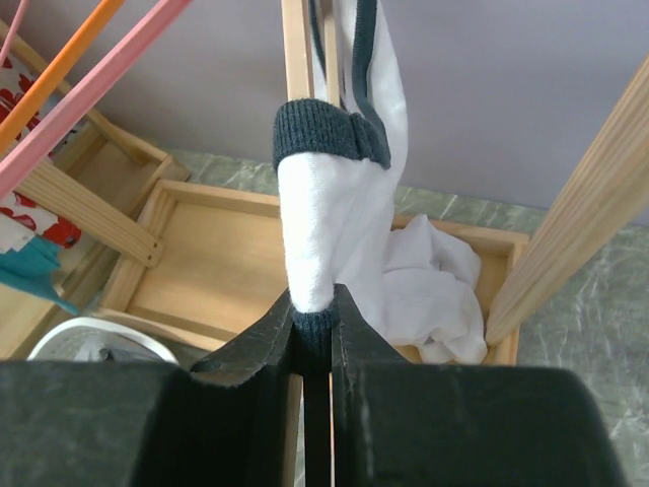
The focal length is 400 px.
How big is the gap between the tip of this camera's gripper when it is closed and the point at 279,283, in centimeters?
45.1

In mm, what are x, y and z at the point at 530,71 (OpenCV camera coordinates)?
(195, -166, 387)

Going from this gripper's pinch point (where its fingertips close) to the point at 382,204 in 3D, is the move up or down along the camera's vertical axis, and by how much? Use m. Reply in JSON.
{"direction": "up", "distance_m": 0.033}

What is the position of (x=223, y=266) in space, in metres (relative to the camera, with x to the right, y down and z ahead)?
(-0.169, 0.039, 0.623)

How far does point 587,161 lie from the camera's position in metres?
0.201

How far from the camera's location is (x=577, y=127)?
0.427 meters

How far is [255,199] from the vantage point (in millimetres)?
607

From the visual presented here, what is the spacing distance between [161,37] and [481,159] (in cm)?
44.8

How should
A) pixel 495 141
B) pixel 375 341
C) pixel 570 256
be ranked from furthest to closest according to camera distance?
1. pixel 495 141
2. pixel 570 256
3. pixel 375 341

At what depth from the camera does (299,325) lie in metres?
0.103

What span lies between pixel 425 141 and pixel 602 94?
199mm

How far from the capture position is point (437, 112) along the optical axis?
473 millimetres

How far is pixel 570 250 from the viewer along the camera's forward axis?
21.9cm

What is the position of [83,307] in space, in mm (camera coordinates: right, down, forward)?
(-405, 109, 644)

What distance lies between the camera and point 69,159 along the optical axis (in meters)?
0.720

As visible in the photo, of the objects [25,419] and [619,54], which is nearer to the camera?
[25,419]

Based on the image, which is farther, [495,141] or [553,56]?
[495,141]

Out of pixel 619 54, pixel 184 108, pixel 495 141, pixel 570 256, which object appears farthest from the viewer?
pixel 184 108

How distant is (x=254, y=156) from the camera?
0.702 meters

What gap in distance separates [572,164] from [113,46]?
633 mm

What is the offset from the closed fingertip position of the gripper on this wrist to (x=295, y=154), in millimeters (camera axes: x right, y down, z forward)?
(-4, -42, -42)

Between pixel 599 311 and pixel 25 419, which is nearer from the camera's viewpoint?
pixel 25 419

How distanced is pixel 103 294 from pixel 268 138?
0.344m

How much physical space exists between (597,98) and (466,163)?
0.172m

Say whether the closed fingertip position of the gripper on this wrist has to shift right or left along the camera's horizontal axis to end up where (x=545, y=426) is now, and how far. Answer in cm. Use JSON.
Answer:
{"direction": "right", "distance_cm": 2.2}

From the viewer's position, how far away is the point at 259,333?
9.3cm

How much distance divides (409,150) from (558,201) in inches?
12.70
